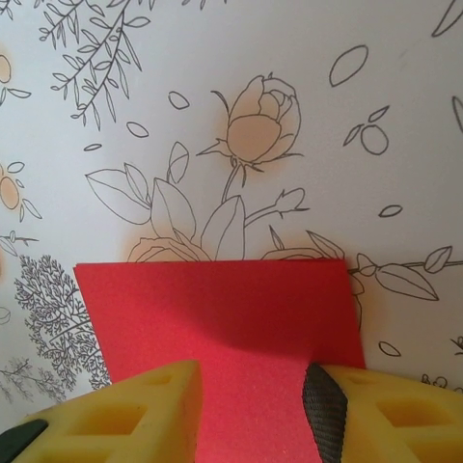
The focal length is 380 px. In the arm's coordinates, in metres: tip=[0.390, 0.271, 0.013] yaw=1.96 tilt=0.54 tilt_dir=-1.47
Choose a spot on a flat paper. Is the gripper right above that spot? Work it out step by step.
Flat paper: at (222, 309)
Going straight down, the gripper lands at: (270, 367)
Gap right in the image ~ -0.014 m
Gap up in the image ~ 0.013 m
Image right, in the arm's axes = (cos(yaw), sin(yaw)) = (cos(1.96), sin(1.96)) = (-0.379, 0.925)
Image up, in the arm's axes = (-sin(yaw), cos(yaw)) = (-0.925, -0.379)
Move = gap right * image right + gap up * image up = -0.014 * (-0.379, 0.925) + 0.013 * (-0.925, -0.379) = (-0.007, -0.018) m
Goal = tip + move = (0.390, 0.271) + (-0.007, -0.018) = (0.383, 0.253) m
Length of the move = sqrt((-0.007)**2 + (-0.018)**2) = 0.019 m
Lined up (within 0.02 m)? 0.019 < 0.02, so yes
